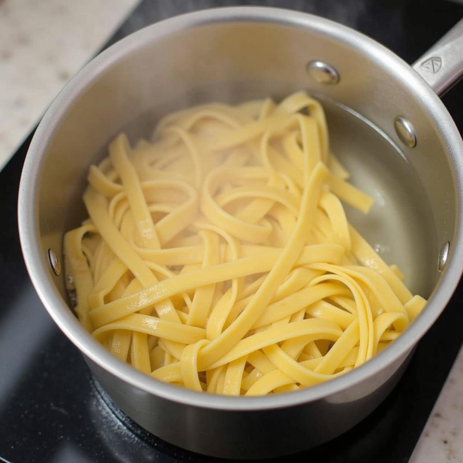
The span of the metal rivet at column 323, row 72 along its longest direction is 1.5 centimeters.
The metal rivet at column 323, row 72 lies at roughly 38.2 centimeters from the camera.
